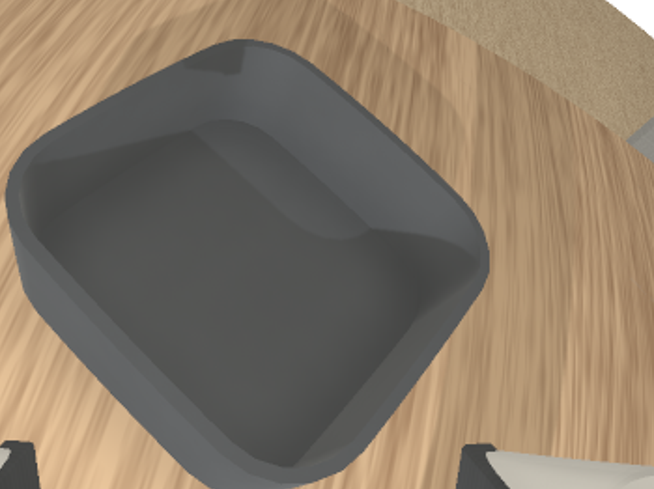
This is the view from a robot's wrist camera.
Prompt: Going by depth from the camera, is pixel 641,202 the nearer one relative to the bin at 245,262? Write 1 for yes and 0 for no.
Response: 0

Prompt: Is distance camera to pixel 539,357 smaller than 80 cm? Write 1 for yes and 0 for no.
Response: 1

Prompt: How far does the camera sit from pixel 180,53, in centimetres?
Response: 39.4 cm

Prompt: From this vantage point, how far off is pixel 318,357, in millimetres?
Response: 308 mm

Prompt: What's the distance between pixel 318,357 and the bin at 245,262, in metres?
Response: 0.070 m

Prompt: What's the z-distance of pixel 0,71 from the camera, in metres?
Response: 0.325 m

